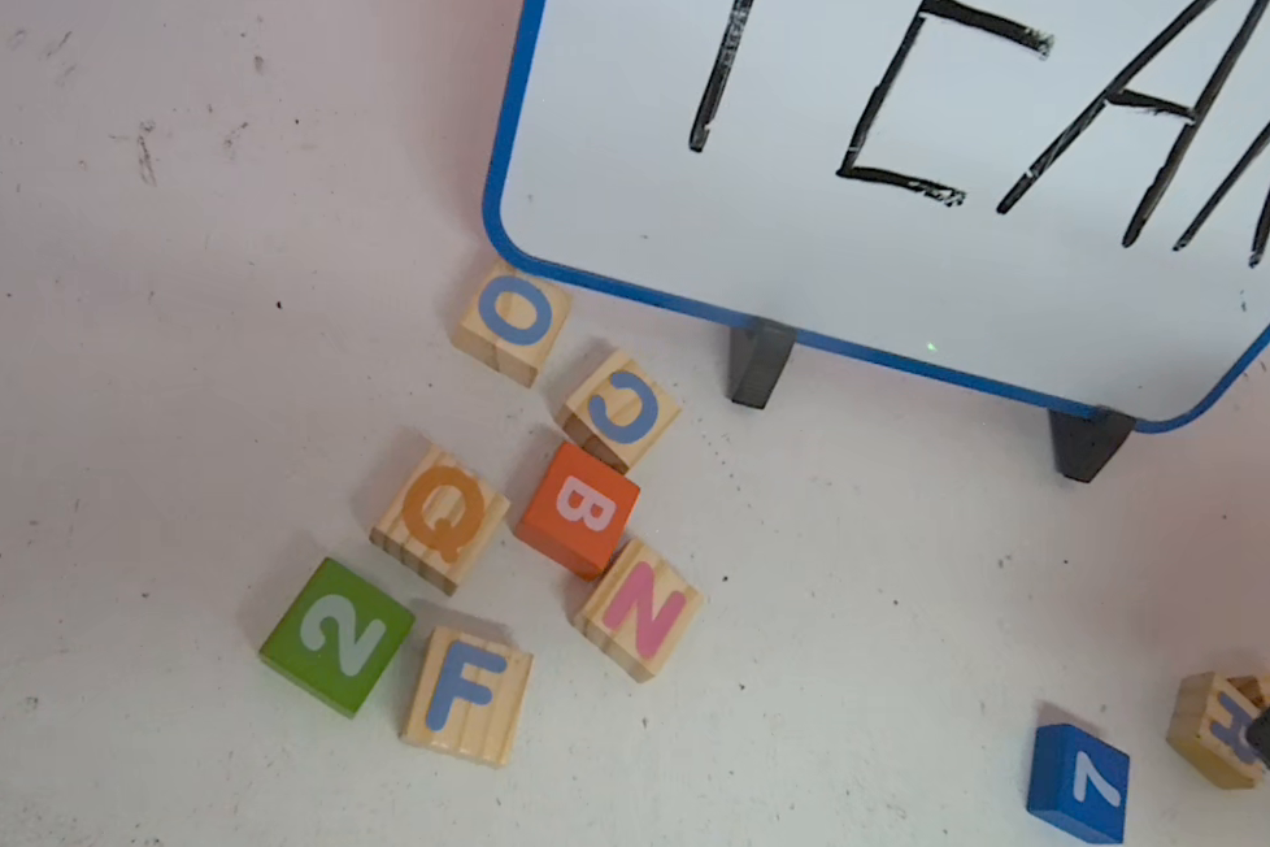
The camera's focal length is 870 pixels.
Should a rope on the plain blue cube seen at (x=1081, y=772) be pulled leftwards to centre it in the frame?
yes

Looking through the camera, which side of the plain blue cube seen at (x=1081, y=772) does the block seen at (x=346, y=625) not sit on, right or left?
right

